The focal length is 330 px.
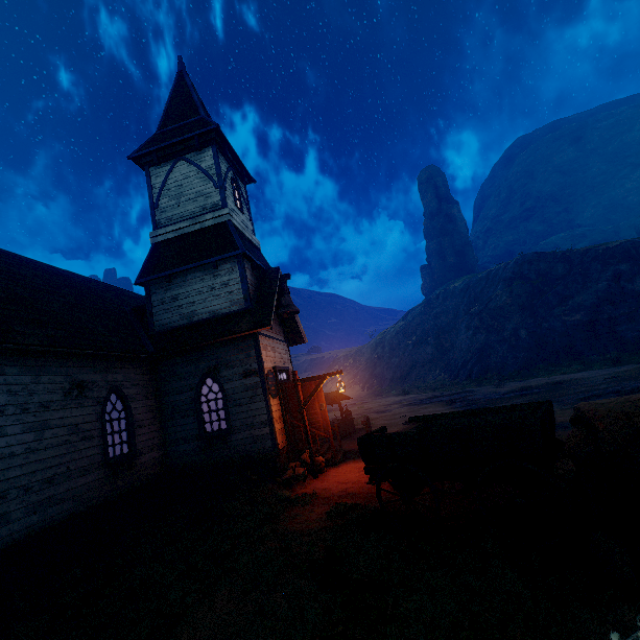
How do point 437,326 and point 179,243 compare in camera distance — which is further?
point 437,326

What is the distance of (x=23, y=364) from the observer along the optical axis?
754 cm

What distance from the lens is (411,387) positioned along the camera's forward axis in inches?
1619

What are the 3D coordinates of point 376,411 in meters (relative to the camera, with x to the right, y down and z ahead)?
(4.23, 6.94, 25.21)

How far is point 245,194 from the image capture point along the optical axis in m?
16.4

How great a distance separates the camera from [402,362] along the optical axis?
48.4m

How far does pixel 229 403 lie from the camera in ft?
37.1

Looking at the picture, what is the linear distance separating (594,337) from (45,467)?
3442 cm

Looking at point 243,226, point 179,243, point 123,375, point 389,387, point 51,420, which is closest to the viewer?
point 51,420

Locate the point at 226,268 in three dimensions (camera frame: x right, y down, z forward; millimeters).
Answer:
(-3444, -1861, 12170)

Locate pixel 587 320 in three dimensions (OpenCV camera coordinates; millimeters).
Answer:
(22404, 25, 28435)

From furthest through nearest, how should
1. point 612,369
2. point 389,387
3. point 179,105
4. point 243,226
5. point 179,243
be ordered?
point 389,387, point 612,369, point 179,105, point 243,226, point 179,243

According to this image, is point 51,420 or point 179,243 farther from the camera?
point 179,243

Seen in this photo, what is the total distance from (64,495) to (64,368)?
3.05 metres

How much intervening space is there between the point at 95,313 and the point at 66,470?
5789 mm

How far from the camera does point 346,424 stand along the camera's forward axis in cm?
1737

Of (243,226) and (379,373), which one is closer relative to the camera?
(243,226)

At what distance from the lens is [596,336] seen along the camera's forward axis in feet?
88.8

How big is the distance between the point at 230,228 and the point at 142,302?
29.3 ft

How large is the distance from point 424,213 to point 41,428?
76586 millimetres

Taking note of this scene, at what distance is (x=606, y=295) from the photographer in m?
28.4

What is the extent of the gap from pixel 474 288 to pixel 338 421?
37099mm

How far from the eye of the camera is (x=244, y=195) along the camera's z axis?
636 inches
